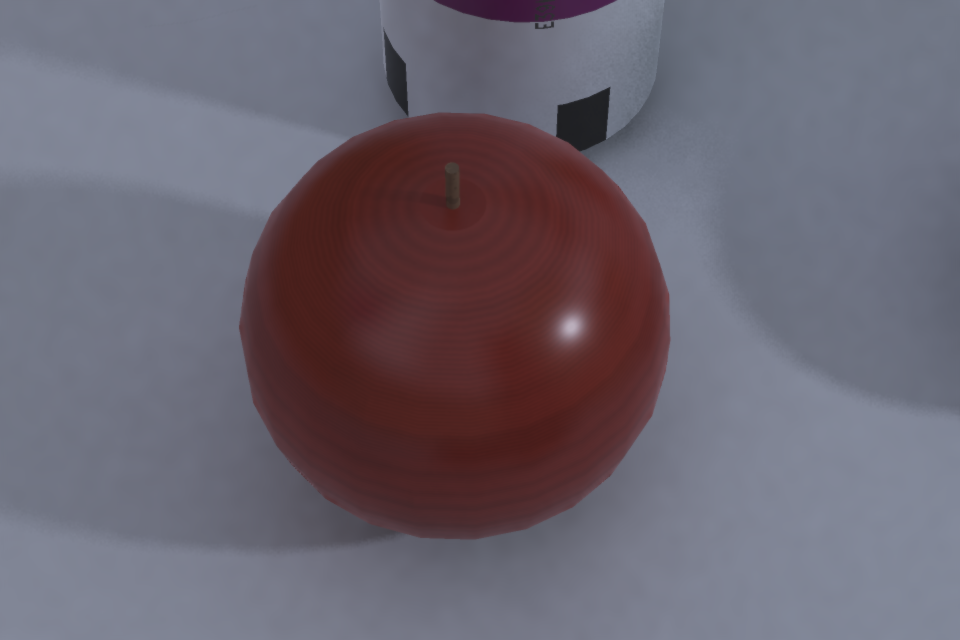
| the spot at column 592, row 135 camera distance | 0.436 m |
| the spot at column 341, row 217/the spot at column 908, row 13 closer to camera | the spot at column 341, row 217 |
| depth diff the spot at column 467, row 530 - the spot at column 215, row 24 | -0.115 m |
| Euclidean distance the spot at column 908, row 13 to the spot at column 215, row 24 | 0.173 m |
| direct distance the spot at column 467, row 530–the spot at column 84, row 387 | 0.103 m |
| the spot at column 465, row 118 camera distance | 0.360 m |
